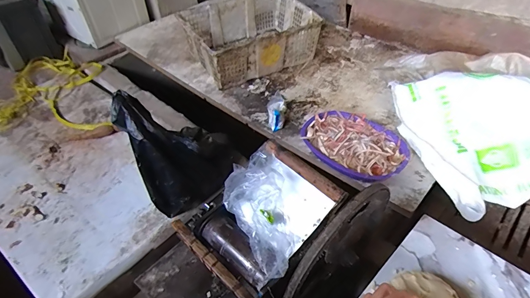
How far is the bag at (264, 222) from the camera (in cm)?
54.9
